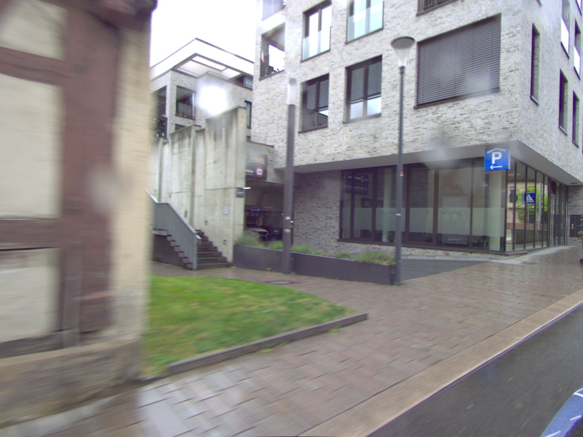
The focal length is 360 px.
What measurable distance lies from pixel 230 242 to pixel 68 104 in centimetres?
972

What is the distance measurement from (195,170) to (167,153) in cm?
306

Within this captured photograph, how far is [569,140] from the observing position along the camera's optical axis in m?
15.7

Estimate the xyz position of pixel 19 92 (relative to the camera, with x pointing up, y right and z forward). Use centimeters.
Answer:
(86, -192, 257)

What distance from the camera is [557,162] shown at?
14.3m

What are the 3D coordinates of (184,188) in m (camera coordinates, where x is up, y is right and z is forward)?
(1.23, -4.45, 15.17)

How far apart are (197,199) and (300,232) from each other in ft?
23.2

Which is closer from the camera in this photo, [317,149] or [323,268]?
[323,268]

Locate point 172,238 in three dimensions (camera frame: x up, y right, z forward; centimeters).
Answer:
(-67, -410, 1256)

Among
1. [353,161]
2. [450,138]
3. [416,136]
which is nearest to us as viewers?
[450,138]

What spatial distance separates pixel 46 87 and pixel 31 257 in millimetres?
1192

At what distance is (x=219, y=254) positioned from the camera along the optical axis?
12602mm

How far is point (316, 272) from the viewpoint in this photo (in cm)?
912

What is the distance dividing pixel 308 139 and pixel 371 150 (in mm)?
3654

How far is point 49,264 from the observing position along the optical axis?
267 centimetres

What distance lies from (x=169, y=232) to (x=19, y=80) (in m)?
10.5

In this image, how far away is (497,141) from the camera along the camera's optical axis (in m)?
11.2

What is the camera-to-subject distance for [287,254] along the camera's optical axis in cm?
961

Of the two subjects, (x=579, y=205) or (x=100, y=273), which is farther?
(x=579, y=205)

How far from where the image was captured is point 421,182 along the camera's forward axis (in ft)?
73.5

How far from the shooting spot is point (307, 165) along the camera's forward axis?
17.5 metres

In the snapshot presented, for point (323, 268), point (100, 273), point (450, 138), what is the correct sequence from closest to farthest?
point (100, 273), point (323, 268), point (450, 138)

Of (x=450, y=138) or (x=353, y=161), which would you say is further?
(x=353, y=161)
